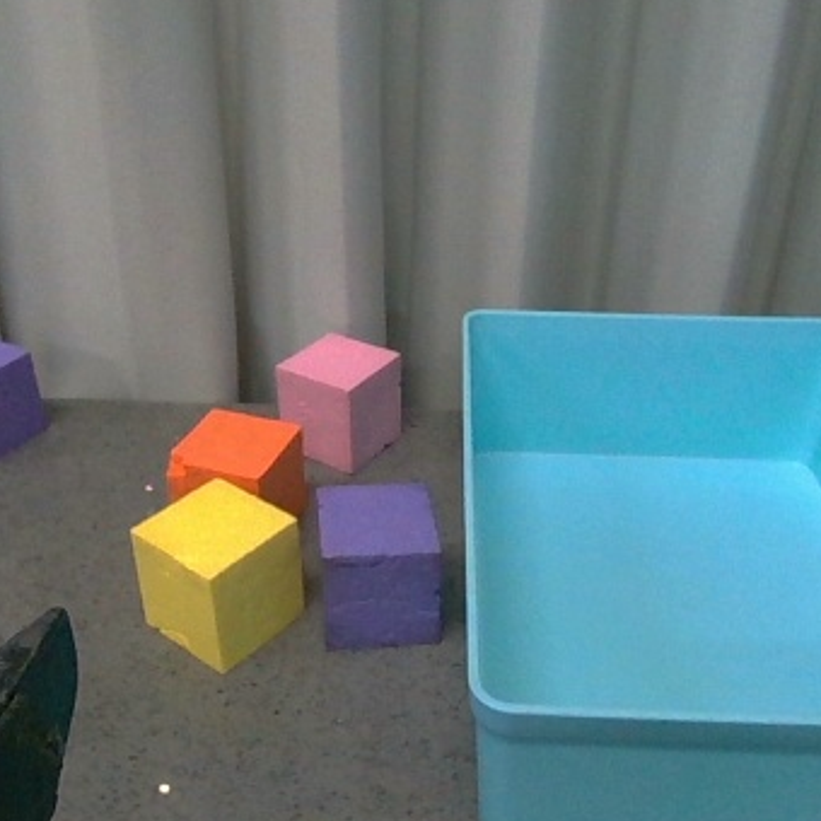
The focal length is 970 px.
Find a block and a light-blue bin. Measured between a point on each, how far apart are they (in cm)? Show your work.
Block: at (218, 559), depth ≈ 45.6 cm
Light-blue bin: at (706, 493), depth ≈ 60.7 cm
Difference in the image plane ≈ 28.4 cm
Depth difference = 60.7 − 45.6 = 15.1 cm
Straight-line distance = √(difference in the image plane² + depth difference²) = √(28.4² + 15.1²) = 32.2 cm
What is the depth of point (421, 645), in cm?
49.0
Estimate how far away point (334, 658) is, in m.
0.484
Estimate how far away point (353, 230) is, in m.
0.649
